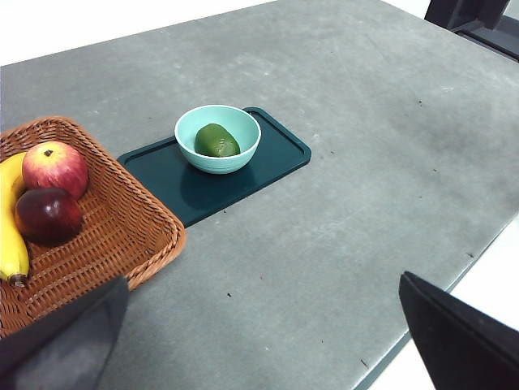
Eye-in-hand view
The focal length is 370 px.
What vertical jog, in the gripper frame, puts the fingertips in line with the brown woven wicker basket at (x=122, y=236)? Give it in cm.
down by 13.2
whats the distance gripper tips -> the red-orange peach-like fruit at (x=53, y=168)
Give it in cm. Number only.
39.3
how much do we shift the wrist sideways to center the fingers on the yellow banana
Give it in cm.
left by 27.1
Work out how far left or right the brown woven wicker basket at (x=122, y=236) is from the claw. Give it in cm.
left by 17.4
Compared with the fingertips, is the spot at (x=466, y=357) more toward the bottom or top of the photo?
bottom
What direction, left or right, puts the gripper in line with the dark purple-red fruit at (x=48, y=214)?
left
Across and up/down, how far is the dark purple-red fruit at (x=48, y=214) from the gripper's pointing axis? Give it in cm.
left by 23.3 / down by 8.7
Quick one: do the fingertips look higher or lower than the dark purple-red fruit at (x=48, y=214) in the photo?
lower
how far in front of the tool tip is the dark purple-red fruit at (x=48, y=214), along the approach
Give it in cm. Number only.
25.7
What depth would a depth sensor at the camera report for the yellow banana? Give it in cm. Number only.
39.4
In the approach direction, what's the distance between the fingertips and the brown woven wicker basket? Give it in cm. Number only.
29.6
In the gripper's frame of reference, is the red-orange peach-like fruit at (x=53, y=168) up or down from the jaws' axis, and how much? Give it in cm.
down by 4.9
